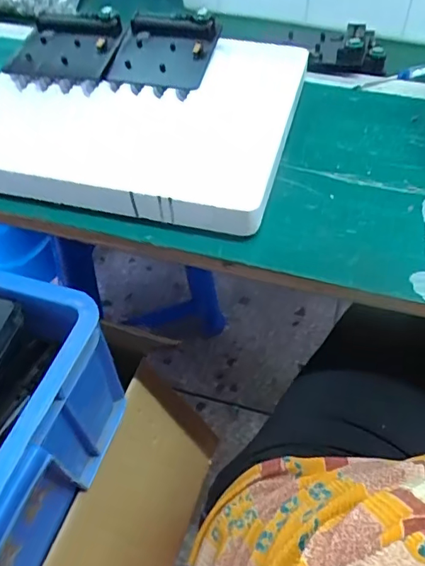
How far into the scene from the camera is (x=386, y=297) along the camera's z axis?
39.3 centimetres

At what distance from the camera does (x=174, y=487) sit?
0.641 m

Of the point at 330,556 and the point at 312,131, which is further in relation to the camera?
the point at 312,131

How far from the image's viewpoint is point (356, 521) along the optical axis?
278 millimetres

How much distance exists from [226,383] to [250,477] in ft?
2.401

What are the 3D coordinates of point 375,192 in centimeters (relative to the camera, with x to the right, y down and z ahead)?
(15.6, -8.7, 46.5)

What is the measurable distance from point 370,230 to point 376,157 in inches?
4.18

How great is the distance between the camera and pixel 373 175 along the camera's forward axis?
1.569 ft

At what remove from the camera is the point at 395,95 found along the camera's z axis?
0.575 m

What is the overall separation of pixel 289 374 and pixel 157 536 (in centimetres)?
60.8

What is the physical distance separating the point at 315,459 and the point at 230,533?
0.299 ft

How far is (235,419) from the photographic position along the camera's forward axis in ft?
3.582

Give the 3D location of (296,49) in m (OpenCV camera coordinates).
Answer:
(0.097, -0.269, 0.564)

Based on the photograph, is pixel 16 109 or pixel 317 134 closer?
pixel 317 134

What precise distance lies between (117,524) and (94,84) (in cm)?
50.1

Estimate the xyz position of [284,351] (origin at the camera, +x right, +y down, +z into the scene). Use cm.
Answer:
(18.7, 17.8, 126.5)

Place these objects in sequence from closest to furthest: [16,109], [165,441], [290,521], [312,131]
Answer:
[290,521] < [312,131] < [16,109] < [165,441]

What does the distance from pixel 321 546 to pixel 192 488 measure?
42.1cm

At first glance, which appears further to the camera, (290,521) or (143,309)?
(143,309)

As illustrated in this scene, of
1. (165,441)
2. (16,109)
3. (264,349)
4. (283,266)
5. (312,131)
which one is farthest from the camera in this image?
(264,349)

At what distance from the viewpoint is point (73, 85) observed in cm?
53.0

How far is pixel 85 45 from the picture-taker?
554 mm

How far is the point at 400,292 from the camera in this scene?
388mm
